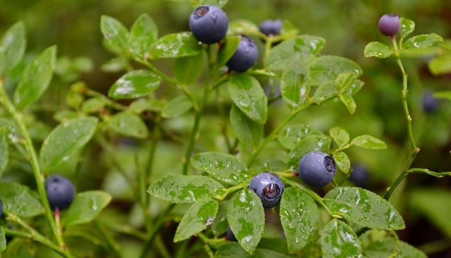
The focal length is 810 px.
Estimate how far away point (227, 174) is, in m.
0.18
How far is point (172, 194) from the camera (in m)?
0.17
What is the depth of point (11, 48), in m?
0.23
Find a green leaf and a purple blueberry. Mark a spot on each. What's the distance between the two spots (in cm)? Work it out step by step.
Green leaf: at (364, 208), depth: about 17.1 cm
Purple blueberry: at (209, 24), depth: about 19.2 cm
Offset across the image: about 5.3 cm
Depth offset = 19.2 - 17.1 = 2.1 cm
Total distance = sqrt(offset across the image^2 + depth offset^2) = sqrt(5.3^2 + 2.1^2) = 5.7 cm
